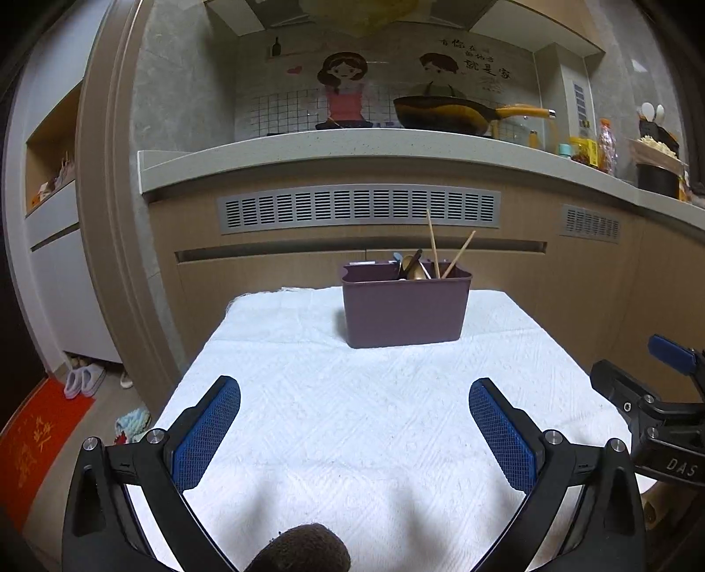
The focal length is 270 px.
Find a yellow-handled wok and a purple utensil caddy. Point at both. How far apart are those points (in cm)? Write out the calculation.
Yellow-handled wok: at (445, 115), depth ≈ 56.9 cm
Purple utensil caddy: at (406, 310), depth ≈ 37.1 cm
Difference across the image ≈ 53.2 cm
Depth difference = 56.9 - 37.1 = 19.8 cm
Total distance = sqrt(difference across the image^2 + depth difference^2) = sqrt(53.2^2 + 19.8^2) = 56.8 cm
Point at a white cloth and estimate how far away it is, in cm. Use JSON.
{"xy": [375, 418], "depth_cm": 27.2}
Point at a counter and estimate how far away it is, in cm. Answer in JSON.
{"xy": [353, 143], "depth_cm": 42.8}
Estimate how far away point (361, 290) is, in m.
0.354
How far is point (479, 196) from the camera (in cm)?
48.5
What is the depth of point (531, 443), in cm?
6.0
